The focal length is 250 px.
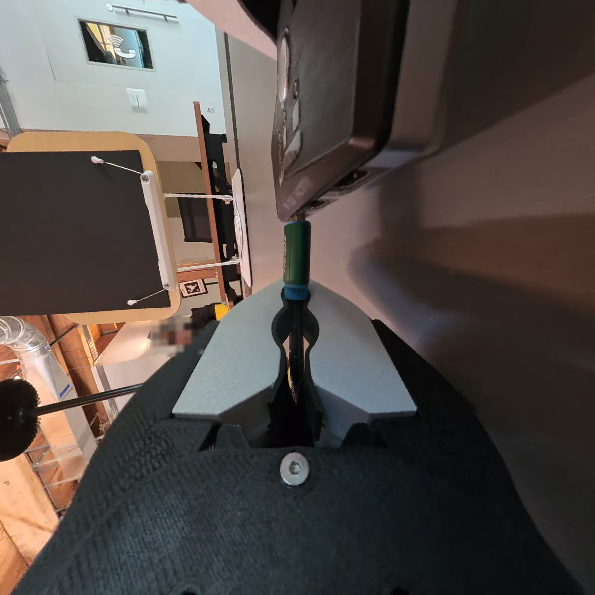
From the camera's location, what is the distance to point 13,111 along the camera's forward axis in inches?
126.06

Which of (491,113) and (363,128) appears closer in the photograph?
(363,128)

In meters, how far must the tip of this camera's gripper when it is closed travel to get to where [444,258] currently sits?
0.079

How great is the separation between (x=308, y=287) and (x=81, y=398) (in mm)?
1881

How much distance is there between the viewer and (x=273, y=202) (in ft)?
0.885

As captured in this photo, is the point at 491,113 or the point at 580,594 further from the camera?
the point at 491,113

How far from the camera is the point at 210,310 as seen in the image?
2611 mm

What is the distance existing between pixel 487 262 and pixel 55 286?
666 mm

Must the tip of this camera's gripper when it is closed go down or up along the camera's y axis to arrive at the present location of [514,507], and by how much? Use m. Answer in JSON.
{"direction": "down", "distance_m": 0.049}

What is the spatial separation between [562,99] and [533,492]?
92 mm

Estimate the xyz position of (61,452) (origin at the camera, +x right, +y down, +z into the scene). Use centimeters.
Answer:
(-284.4, 187.1, 301.2)

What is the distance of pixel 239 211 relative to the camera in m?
0.517

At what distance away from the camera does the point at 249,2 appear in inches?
3.14

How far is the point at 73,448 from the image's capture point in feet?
9.970

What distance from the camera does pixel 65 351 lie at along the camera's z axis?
13.539ft

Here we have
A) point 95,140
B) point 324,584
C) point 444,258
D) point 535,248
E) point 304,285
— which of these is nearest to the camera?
point 324,584

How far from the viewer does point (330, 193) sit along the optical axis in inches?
2.67

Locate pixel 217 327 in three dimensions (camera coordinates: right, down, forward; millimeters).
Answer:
(-29, 11, 91)

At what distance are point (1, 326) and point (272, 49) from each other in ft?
11.382

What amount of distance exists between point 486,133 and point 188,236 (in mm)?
2641

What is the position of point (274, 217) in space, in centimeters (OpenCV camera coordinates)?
(-2.6, -8.9, 27.8)

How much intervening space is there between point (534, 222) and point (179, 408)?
97mm

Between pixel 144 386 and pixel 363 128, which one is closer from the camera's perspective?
pixel 363 128

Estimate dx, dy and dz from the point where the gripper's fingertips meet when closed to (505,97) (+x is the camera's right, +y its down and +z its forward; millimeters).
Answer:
(50, -38, -85)

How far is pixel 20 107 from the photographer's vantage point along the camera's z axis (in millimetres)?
3243

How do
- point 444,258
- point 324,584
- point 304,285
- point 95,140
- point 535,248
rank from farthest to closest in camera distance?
1. point 95,140
2. point 304,285
3. point 444,258
4. point 535,248
5. point 324,584

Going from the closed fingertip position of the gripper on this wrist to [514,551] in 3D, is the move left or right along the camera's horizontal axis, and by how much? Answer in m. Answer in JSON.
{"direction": "right", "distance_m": 0.035}
